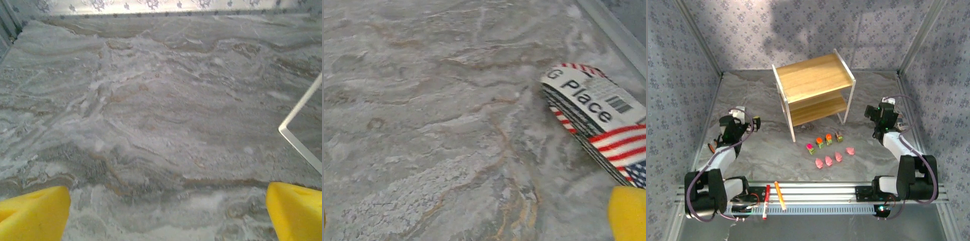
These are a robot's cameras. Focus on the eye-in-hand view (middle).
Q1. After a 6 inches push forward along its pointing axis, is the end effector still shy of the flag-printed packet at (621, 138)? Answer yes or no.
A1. no

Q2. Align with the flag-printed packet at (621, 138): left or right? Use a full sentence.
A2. Aligning the TCP with the flag-printed packet at (621, 138) requires a shift to the right.

